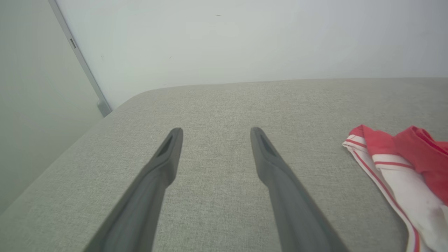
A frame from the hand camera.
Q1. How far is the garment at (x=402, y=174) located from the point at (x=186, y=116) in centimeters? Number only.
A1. 32.3

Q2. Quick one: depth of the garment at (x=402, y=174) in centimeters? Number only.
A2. 16.7

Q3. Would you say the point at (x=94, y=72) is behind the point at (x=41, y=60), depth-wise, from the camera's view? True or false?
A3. True.

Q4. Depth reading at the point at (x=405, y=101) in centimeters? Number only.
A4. 29.9

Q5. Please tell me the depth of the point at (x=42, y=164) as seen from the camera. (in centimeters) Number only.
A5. 57.1

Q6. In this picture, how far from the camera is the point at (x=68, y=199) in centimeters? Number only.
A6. 22.6

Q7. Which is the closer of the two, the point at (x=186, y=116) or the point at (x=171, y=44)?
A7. point at (x=186, y=116)

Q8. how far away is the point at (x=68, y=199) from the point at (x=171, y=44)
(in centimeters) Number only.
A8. 57.2

